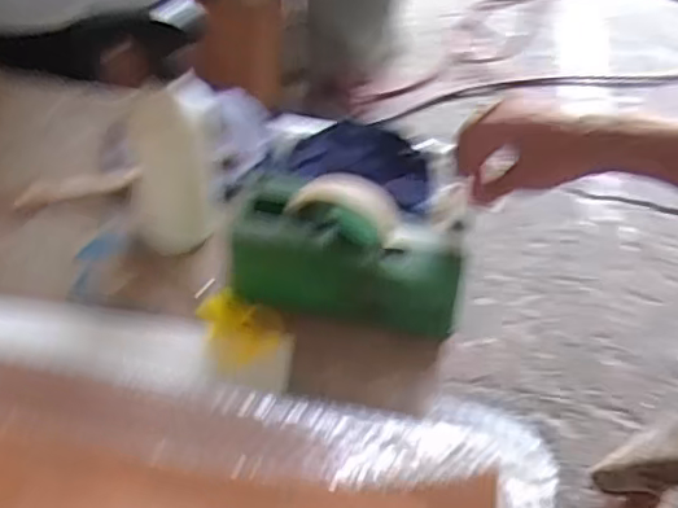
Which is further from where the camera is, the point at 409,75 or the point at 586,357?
the point at 409,75

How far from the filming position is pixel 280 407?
53.9 cm

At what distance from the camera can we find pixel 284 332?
644mm

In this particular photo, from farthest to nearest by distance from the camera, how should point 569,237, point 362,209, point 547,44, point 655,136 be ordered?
1. point 547,44
2. point 569,237
3. point 362,209
4. point 655,136

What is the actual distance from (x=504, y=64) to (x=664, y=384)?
1.092 m

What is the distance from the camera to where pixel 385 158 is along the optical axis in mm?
765

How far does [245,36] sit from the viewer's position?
1.824m

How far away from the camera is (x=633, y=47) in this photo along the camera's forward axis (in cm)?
232.8

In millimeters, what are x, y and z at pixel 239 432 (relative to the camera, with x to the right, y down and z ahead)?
(-72, 128, 528)

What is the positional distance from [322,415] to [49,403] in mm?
198

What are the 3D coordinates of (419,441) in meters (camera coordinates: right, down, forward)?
(0.059, 0.137, 0.535)

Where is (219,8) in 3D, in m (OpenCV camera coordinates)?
(-0.288, -0.594, 1.772)

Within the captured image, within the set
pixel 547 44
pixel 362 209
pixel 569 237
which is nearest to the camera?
pixel 362 209

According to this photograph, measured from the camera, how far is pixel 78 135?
2.480 ft

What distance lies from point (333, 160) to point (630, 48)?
1.904m

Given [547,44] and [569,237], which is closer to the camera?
[569,237]

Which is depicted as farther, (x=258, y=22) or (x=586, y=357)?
(x=258, y=22)

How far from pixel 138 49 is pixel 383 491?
1.195ft

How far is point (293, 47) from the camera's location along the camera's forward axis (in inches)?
78.04

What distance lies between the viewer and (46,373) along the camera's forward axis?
0.551m

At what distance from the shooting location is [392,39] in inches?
89.26

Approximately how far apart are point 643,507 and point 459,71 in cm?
136.4

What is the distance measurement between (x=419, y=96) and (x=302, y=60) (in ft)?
1.182
